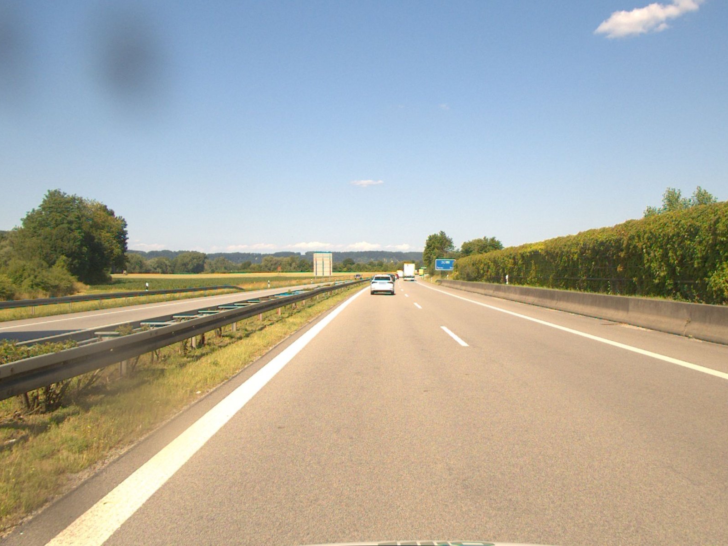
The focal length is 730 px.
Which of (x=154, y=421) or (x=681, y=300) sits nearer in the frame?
(x=154, y=421)

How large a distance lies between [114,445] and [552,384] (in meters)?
6.19

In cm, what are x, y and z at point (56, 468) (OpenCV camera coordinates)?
(-250, 152, 610)

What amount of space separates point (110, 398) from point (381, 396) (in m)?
3.33

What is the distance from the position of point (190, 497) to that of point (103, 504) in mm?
581

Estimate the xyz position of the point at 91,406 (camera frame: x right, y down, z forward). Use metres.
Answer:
(-3.12, 1.46, 8.59)

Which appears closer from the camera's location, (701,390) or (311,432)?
(311,432)

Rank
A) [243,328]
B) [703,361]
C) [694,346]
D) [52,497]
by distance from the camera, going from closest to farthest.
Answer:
1. [52,497]
2. [703,361]
3. [694,346]
4. [243,328]

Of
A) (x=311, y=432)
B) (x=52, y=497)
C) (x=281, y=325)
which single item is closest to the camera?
(x=52, y=497)

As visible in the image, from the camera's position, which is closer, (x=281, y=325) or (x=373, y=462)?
(x=373, y=462)

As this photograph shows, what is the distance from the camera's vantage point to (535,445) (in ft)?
22.6

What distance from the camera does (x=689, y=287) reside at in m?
23.9

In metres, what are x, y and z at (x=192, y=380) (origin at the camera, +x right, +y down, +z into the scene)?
(-2.39, 1.42, 10.37)

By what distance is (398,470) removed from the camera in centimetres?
608

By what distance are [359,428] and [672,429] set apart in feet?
10.6

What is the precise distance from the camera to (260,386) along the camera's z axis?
34.1 ft

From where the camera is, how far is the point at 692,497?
5152 millimetres

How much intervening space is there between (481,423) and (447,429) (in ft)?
1.82

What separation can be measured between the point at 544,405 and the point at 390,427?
7.49 ft

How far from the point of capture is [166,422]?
7.97 meters

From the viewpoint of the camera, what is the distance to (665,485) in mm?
5484

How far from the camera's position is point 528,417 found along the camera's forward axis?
323 inches

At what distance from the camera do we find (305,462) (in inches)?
244
